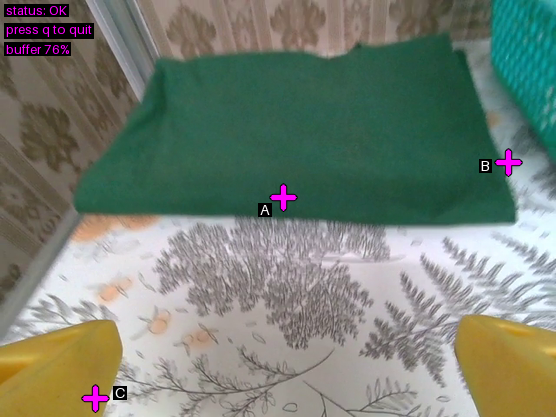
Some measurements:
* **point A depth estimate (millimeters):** 233
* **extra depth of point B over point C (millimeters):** 159
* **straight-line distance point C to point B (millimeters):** 276
